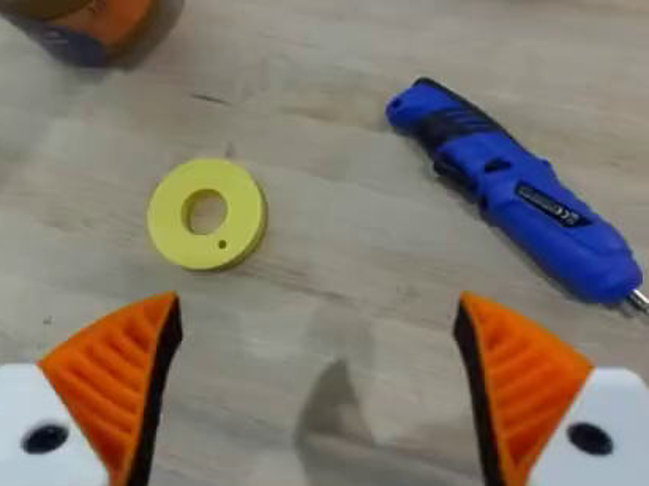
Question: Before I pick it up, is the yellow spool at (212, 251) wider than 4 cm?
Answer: Yep.

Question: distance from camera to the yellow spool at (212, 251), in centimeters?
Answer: Approximately 42.9 cm.

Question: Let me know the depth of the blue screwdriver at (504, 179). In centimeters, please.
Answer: Approximately 38.5 cm.

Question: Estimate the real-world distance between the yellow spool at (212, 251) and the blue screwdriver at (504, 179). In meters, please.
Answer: Approximately 0.212 m.

